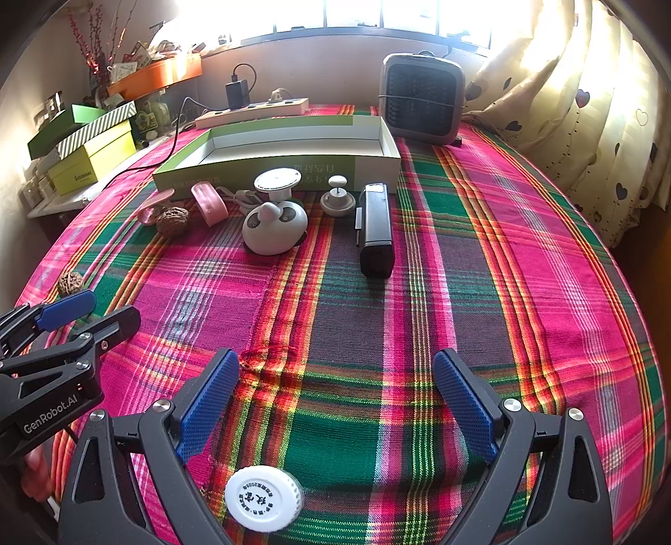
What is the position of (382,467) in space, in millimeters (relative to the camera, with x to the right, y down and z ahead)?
(20, 75, 83)

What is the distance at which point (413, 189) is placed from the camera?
219 mm

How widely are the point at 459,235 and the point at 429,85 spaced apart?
0.232m

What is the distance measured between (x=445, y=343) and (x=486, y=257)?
82 millimetres

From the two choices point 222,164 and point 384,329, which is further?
point 222,164

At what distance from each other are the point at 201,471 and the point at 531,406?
158mm

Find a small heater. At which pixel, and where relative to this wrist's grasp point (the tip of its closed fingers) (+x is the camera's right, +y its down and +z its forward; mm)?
[421,98], offset (115, -277, 134)

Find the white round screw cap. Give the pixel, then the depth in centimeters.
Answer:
(263, 497), 6.1 centimeters

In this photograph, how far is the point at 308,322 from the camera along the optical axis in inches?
5.16

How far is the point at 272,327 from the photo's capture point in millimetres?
129

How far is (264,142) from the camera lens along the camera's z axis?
30.6 centimetres

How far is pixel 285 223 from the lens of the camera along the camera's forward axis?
0.519 ft

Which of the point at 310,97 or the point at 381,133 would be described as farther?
the point at 310,97

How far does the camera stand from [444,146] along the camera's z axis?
1.020ft

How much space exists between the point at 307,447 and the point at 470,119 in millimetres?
658

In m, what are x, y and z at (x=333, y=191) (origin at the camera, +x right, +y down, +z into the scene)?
(0.000, -0.064, 0.178)

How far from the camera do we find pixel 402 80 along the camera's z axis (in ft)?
0.839

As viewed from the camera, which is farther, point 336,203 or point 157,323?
point 336,203

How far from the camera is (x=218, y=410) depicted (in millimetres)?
82
